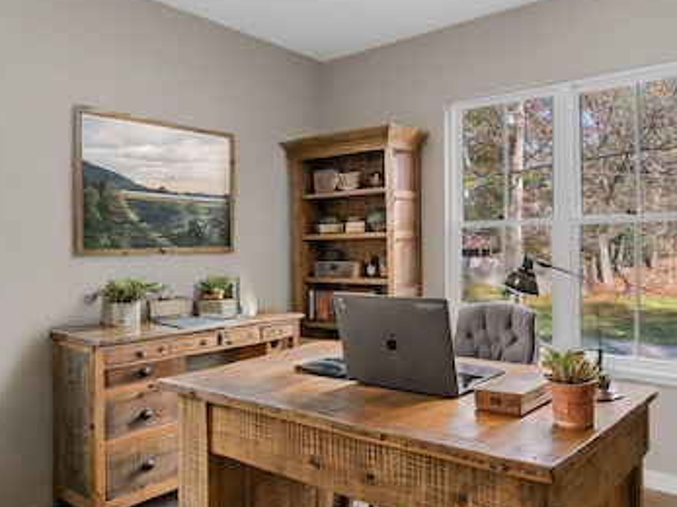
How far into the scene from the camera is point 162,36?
146 inches

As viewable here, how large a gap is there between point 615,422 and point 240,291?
2562 millimetres

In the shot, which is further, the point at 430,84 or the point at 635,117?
the point at 430,84

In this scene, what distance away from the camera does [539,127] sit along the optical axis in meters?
3.80

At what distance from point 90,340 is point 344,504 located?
4.51 feet

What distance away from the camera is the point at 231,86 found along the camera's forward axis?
13.6 feet

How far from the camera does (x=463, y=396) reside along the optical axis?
192 cm

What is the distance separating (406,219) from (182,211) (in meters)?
1.49

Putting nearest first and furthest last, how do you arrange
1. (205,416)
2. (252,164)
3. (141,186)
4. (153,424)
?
(205,416), (153,424), (141,186), (252,164)

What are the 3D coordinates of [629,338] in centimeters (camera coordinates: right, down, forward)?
(164, 48, 348)

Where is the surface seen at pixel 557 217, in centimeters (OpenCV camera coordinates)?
(131, -22, 371)

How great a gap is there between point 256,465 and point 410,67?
3.18 m

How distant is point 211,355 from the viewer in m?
3.80

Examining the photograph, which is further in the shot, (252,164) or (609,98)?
(252,164)

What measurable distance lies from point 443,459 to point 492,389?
369mm

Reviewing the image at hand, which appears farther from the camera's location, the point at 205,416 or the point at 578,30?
the point at 578,30

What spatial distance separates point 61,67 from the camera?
3226 mm

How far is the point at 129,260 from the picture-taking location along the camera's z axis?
3.54m

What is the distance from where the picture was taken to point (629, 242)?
11.4 feet

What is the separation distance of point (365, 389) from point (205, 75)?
2698 millimetres

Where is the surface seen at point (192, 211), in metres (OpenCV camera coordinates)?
(-0.93, -0.26, 3.88)

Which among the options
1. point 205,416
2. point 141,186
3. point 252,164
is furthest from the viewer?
point 252,164

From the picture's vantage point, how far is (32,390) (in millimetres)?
3089
